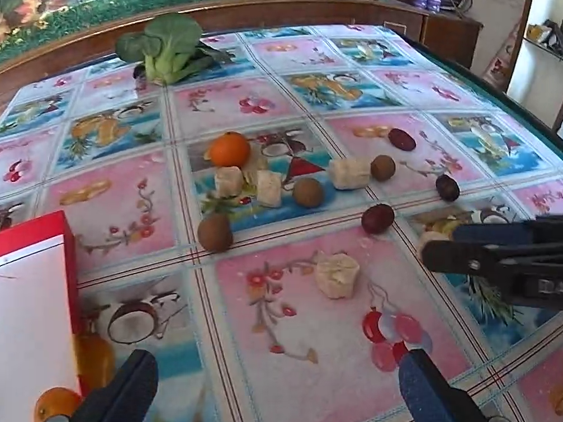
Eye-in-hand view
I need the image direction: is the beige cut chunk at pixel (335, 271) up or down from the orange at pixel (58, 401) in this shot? up
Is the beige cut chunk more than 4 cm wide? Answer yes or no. No.
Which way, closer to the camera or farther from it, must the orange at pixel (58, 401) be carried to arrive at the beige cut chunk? farther
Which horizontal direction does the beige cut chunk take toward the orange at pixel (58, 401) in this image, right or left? left
